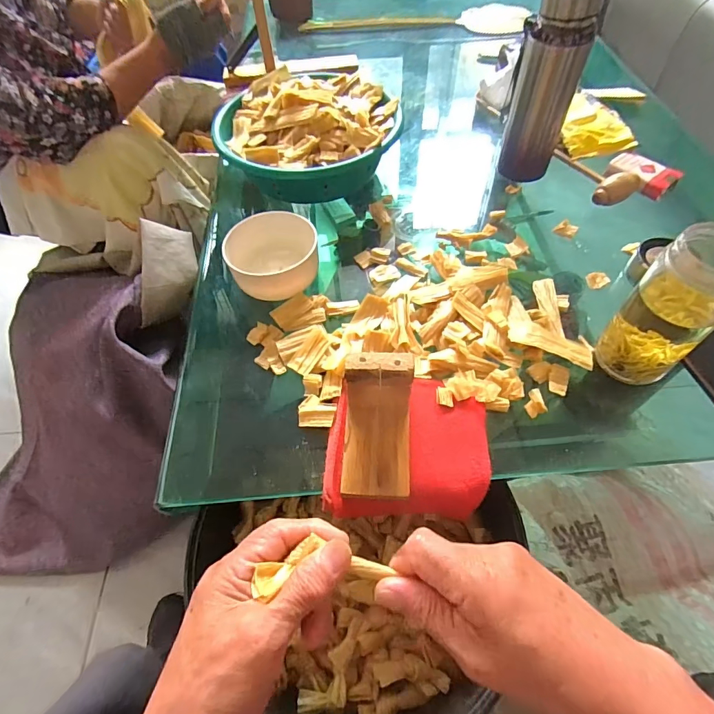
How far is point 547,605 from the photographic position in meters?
0.22

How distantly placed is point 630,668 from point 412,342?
0.996ft

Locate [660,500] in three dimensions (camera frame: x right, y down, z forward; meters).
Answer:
(0.459, 0.216, 0.627)

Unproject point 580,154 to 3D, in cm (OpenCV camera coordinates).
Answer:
(32.8, -29.6, 60.8)

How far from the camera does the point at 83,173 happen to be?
0.63 meters

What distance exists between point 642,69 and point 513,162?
2.832ft

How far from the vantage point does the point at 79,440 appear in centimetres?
59.5

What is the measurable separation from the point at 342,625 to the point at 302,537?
232mm

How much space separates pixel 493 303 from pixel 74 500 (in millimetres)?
706

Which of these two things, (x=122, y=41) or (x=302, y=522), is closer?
(x=302, y=522)

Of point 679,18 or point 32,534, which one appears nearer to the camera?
point 32,534

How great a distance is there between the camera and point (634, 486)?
2.108ft

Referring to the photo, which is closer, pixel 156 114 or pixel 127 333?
pixel 127 333

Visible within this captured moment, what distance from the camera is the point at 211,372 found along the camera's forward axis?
504mm

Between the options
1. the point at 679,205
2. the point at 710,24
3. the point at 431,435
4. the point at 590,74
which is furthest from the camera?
the point at 710,24

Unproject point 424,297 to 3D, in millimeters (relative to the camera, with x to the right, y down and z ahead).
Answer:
(79, -70, 488)

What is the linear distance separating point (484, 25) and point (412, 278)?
0.81m

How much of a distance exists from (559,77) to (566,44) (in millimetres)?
36

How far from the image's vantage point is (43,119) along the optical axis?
57.1cm

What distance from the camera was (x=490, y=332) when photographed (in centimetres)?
44.8

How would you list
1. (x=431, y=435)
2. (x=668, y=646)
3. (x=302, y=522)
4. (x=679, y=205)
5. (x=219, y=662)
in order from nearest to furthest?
(x=219, y=662) → (x=302, y=522) → (x=431, y=435) → (x=668, y=646) → (x=679, y=205)

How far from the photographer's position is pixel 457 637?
0.23 meters

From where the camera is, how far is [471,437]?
1.301ft
